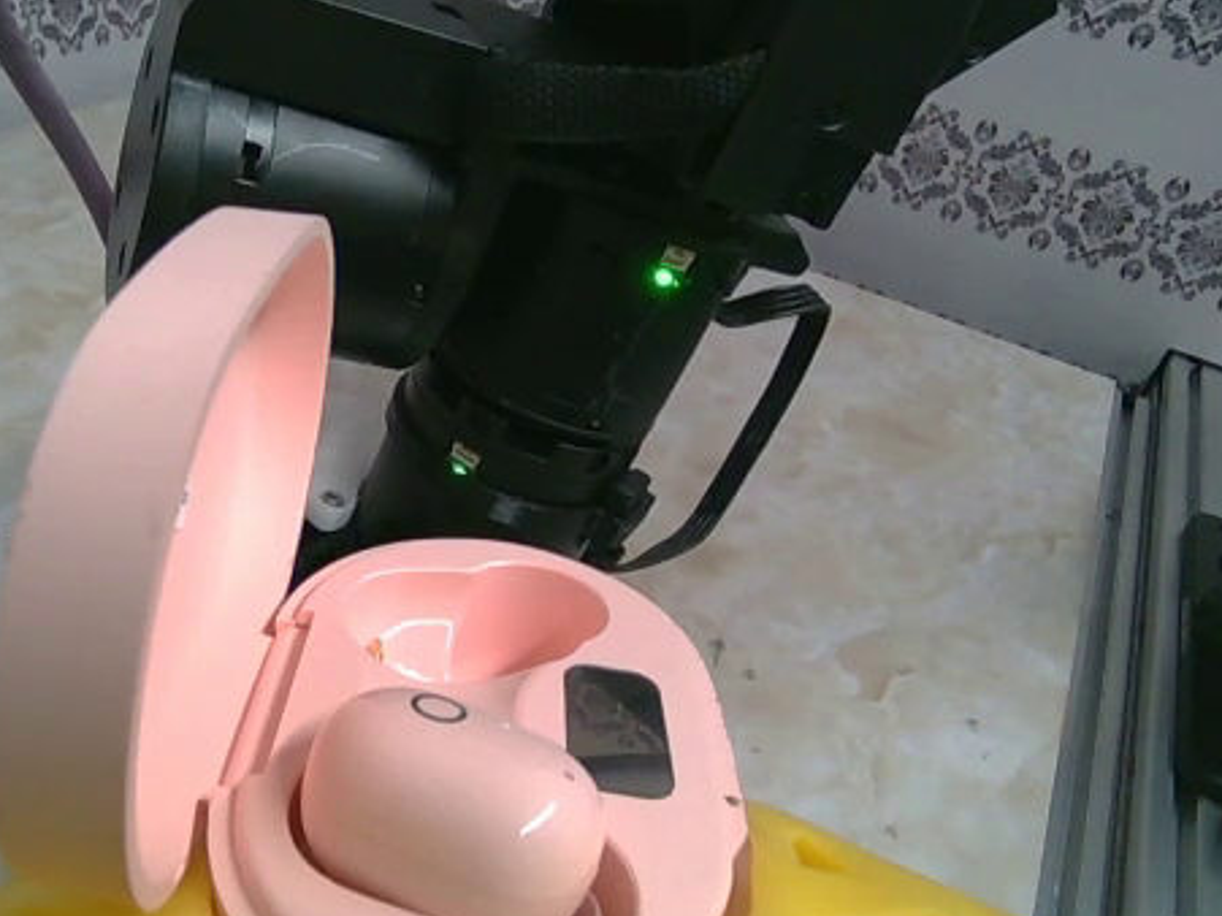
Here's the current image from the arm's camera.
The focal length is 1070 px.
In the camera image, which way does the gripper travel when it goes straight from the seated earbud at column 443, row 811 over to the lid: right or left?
left
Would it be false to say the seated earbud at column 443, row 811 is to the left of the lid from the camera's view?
yes
